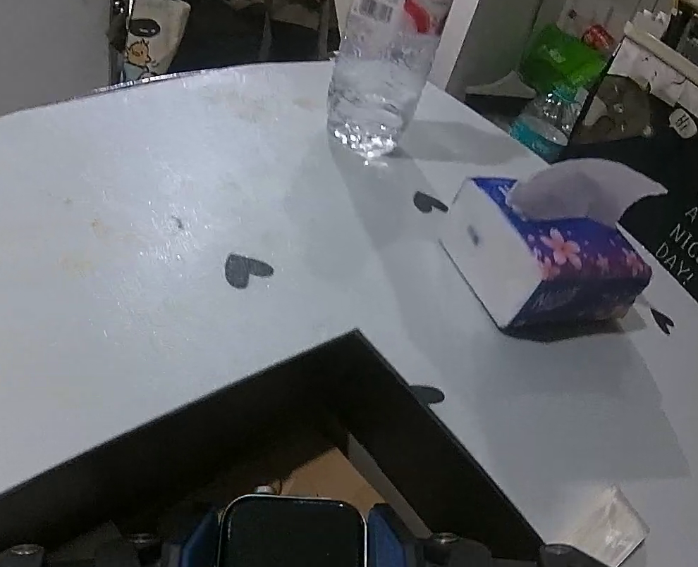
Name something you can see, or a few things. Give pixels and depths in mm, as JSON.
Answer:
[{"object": "smartwatch", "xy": [290, 563], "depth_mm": 124}, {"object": "pale worktop", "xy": [126, 273], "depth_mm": 257}]

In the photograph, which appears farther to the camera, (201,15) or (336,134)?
(201,15)

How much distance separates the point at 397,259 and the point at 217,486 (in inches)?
7.51

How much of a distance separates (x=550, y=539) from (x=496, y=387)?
8.6 centimetres

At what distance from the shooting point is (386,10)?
33.2cm

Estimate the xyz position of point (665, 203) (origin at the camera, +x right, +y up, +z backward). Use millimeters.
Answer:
(892, 271, -1293)

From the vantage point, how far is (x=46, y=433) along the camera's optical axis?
7.23 inches

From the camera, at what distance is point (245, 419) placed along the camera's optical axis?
0.16 meters

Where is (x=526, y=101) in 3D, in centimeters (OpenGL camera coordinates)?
(58.7, 62.1, -161.0)

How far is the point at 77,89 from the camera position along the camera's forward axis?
918 millimetres

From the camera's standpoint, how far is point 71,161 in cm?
31.8

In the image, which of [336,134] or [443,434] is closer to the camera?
[443,434]

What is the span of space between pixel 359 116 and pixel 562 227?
17.8 centimetres

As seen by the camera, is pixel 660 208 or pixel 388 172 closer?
pixel 388 172

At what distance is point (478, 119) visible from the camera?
1.779 feet

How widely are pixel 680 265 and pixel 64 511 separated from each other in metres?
1.56

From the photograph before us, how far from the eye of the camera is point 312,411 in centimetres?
18.9

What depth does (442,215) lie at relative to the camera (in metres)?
0.37
